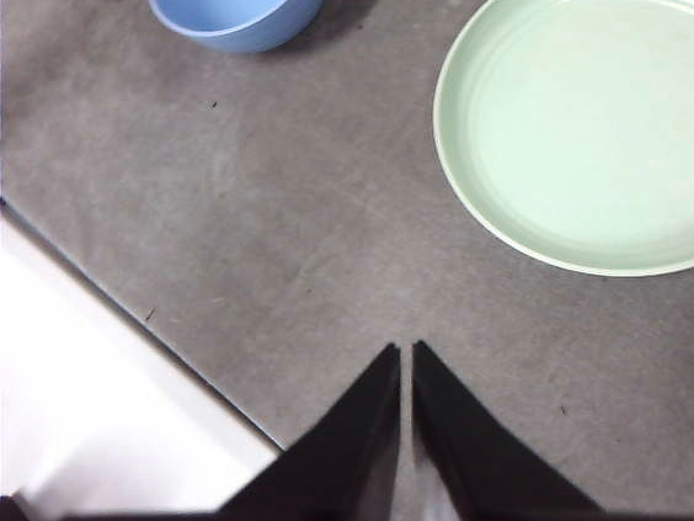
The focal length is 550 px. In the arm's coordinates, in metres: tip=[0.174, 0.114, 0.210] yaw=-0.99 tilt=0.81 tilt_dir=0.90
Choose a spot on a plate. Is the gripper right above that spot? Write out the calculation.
Plate: pixel (615, 106)
Where the gripper would land: (516, 417)
Error right in the picture ≈ 0.070 m
Error up in the picture ≈ 0.171 m
Picture right, in the arm's axes = (cos(yaw), sin(yaw)) = (cos(-0.99), sin(-0.99)) = (0.549, -0.836)
Picture up, in the arm's axes = (-sin(yaw), cos(yaw)) = (0.836, 0.549)
Move = error right * picture right + error up * picture up = 0.070 * (0.549, -0.836) + 0.171 * (0.836, 0.549) = (0.181, 0.035) m
Target = tip + move = (0.174, 0.114) + (0.181, 0.035) = (0.355, 0.149) m
Distance to move = sqrt(0.181^2 + 0.035^2) = 0.184 m
Lined up (within 0.02 m)? 0.184 >= 0.02, so no
